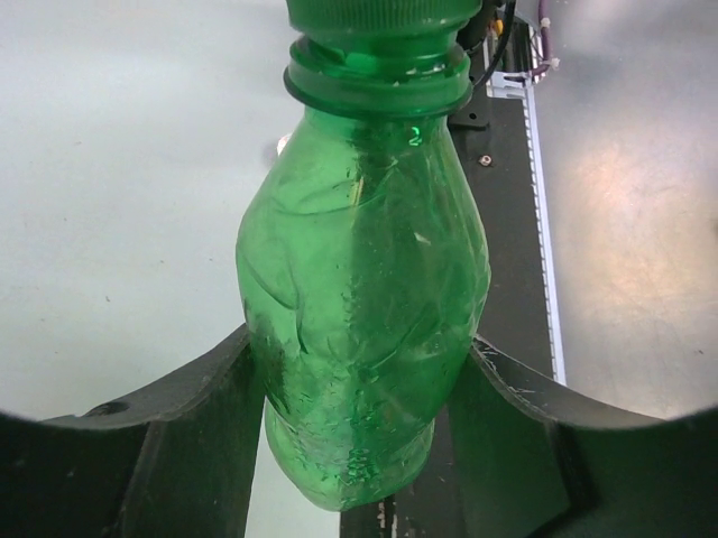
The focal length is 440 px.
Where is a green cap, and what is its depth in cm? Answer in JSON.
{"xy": [318, 19], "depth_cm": 6.6}
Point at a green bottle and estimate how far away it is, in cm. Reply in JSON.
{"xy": [362, 258], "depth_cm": 8.4}
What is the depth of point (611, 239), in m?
0.36
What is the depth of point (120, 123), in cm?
33.4
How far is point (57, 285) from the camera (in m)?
0.29
